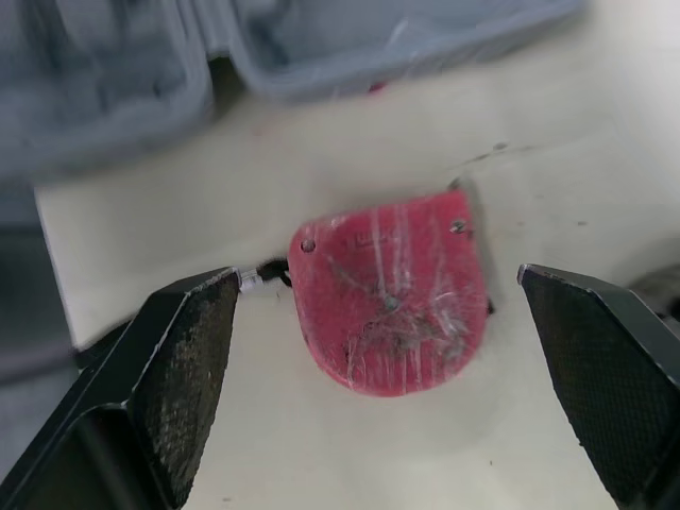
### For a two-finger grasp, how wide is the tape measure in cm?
About 5.2cm across.

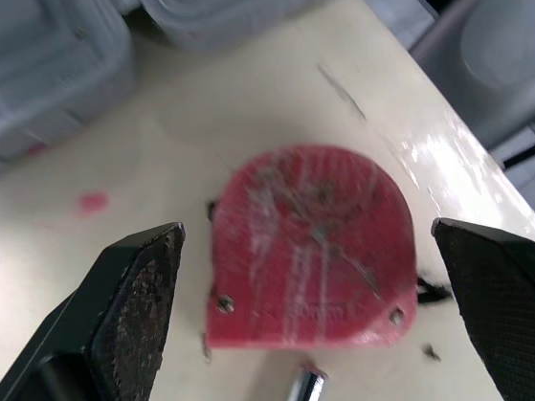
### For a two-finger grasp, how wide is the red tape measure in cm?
About 5.1cm across.

